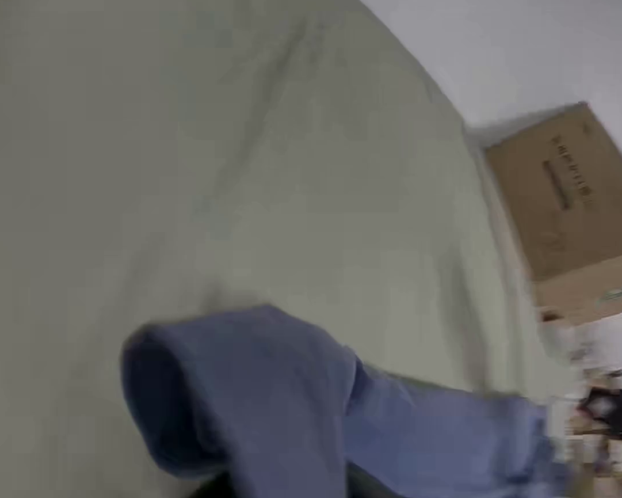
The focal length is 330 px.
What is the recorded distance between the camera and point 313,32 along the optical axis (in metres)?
0.381

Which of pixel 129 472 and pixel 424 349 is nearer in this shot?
pixel 129 472

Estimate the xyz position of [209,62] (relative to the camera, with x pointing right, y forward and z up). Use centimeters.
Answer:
(-7.0, 20.9, 13.8)

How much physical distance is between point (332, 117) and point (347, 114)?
37mm

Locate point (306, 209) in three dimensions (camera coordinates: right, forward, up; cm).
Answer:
(-0.2, 21.4, 2.6)

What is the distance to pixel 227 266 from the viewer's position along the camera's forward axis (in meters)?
0.155

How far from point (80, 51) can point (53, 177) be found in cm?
9.3

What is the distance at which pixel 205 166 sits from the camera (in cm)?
17.0

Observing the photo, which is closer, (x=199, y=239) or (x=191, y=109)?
(x=199, y=239)

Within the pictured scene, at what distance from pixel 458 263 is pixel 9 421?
432 mm

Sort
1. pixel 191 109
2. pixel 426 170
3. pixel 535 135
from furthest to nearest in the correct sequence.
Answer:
1. pixel 535 135
2. pixel 426 170
3. pixel 191 109

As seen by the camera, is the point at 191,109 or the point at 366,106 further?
the point at 366,106

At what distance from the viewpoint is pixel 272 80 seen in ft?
0.837

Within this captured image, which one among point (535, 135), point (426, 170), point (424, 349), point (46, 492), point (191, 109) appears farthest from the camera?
point (535, 135)

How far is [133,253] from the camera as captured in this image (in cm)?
12.5

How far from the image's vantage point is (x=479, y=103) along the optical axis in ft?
3.344

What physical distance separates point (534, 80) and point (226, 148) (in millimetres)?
1215

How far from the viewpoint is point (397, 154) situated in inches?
14.90

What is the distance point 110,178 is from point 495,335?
0.476 m

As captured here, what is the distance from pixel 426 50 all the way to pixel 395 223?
2.936 feet

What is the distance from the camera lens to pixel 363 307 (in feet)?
0.704

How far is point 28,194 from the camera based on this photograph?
10.0 cm

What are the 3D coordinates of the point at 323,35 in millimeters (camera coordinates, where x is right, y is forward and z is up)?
(21, 402, 300)
